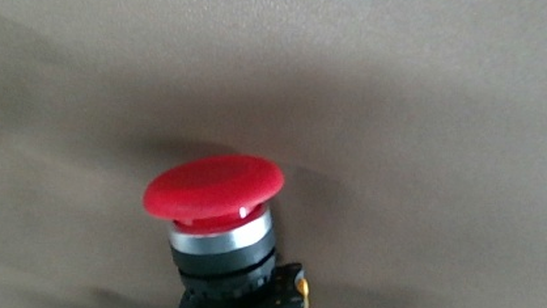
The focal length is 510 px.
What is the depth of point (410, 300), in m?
0.163
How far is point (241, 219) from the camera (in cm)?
13.4
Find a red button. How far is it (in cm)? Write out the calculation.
Location: (215, 193)
Endpoints: (144, 205), (283, 182)
Span in pixels = sqrt((283 - 144)^2 + (205 - 182)^2) = 141 px
Physical span: about 3.8 cm
Distance from the camera = focal length * physical span / span in pixels = 510 * 3.8 / 141 = 13.7 cm
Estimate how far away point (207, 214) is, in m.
0.128
